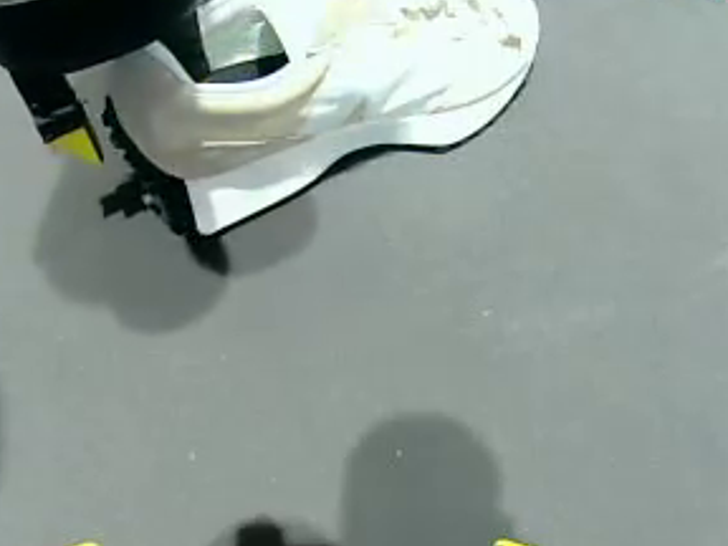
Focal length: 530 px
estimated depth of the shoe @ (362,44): 10in
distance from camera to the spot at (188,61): 9in
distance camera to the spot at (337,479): 9in
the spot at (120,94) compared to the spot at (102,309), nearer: the spot at (120,94)
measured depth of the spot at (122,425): 9in
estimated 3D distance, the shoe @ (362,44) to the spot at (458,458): 8in
